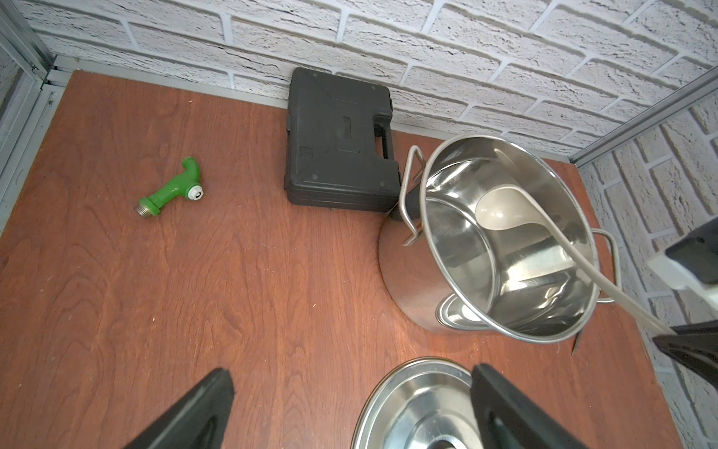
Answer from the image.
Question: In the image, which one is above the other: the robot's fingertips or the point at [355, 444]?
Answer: The robot's fingertips.

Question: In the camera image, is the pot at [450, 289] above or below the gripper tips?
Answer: Above.

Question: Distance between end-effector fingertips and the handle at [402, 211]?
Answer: 19.9 cm.

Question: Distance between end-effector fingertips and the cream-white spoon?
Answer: 41.4 cm.

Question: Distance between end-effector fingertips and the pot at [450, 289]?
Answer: 20.6 cm.

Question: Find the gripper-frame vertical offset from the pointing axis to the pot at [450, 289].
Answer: Down: 8.7 cm.

